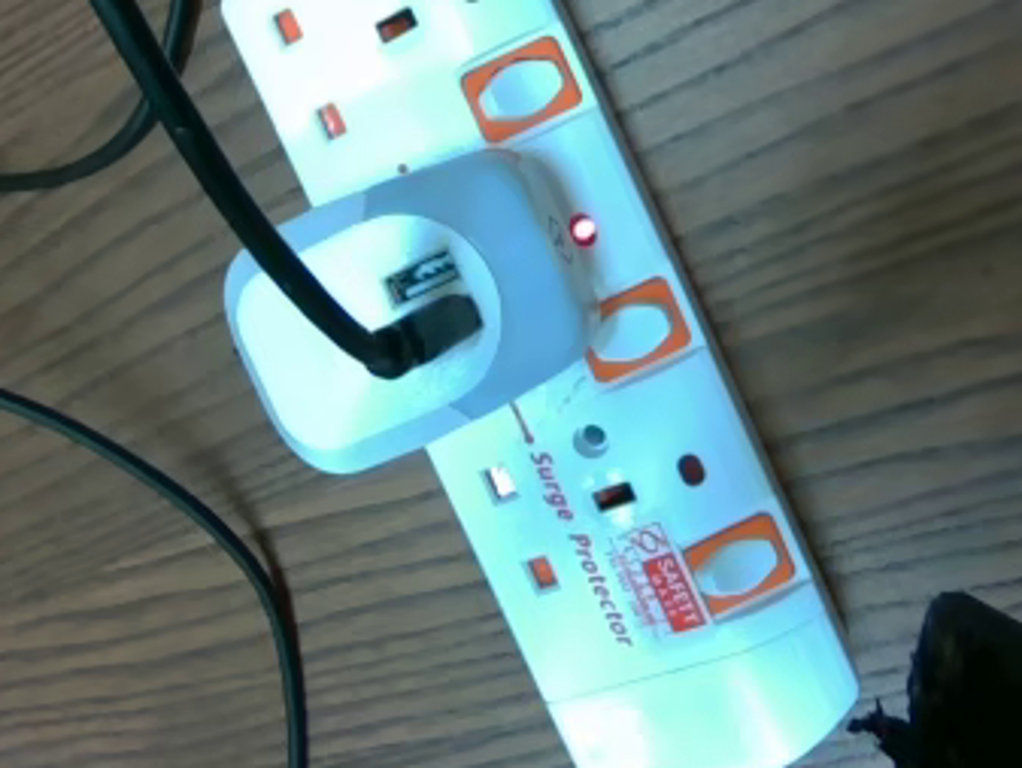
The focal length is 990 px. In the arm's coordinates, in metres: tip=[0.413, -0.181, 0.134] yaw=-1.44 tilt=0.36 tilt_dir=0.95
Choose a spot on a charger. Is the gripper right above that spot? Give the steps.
Charger: at (398, 308)
Where the gripper would land: (588, 352)
Error right in the picture ≈ -0.030 m
Error up in the picture ≈ 0.014 m
Picture right, in the arm's axes = (cos(yaw), sin(yaw)) = (cos(-1.44), sin(-1.44)) = (0.130, -0.991)
Picture up, in the arm's axes = (-sin(yaw), cos(yaw)) = (0.991, 0.130)
Move = error right × picture right + error up × picture up = -0.030 × (0.130, -0.991) + 0.014 × (0.991, 0.130) = (0.010, 0.032) m
Goal = tip + move = (0.413, -0.181) + (0.010, 0.032) = (0.423, -0.149) m
Distance to move = √(0.010² + 0.032²) = 0.034 m
Lined up (within 0.02 m)? 0.034 ≥ 0.02, so no
